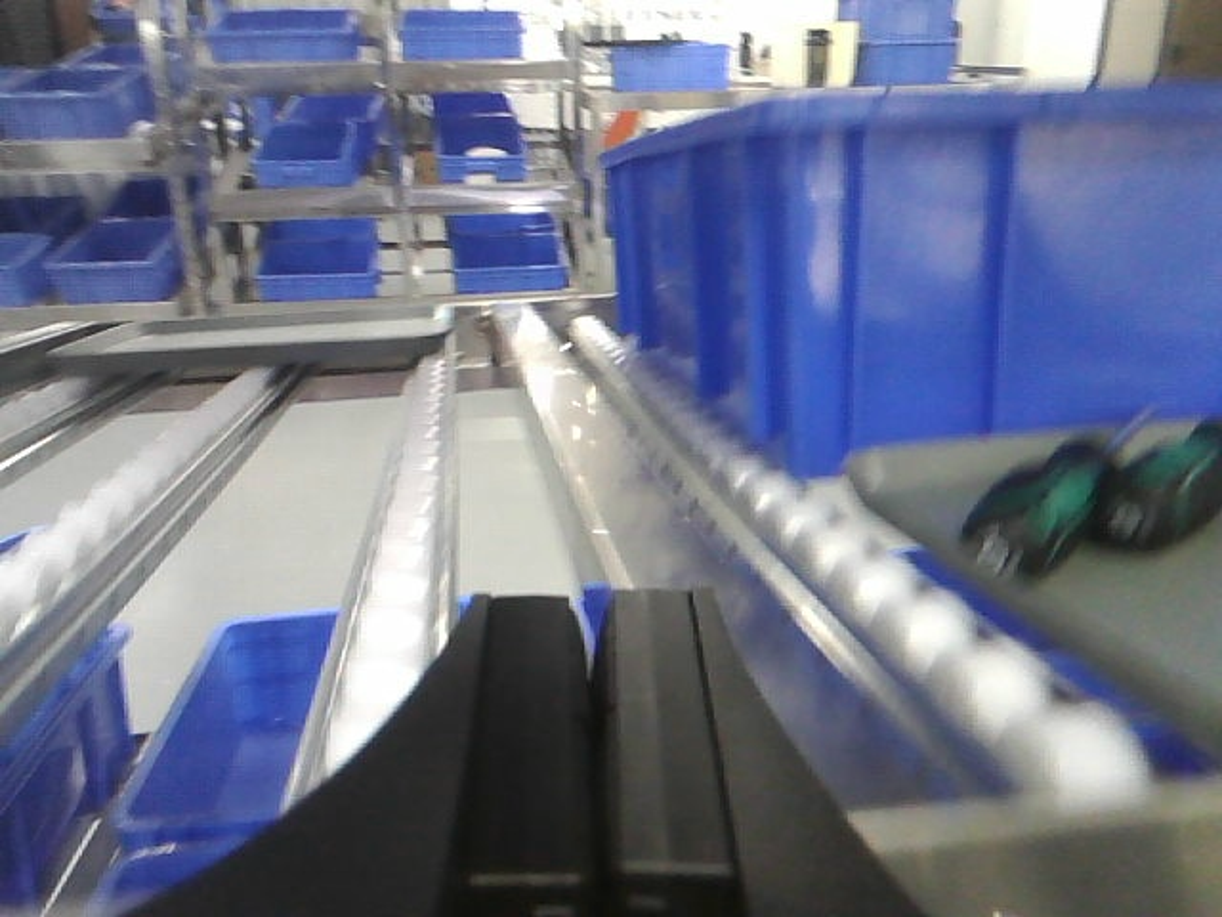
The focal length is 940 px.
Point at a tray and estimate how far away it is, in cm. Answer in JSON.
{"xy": [358, 339], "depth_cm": 86.7}
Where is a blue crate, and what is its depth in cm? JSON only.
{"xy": [210, 778], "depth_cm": 113.8}
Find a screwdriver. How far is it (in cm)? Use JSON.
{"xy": [1165, 495], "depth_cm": 31.6}
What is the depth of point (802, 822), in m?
0.075
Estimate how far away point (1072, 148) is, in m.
0.397
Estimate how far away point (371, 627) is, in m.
0.322
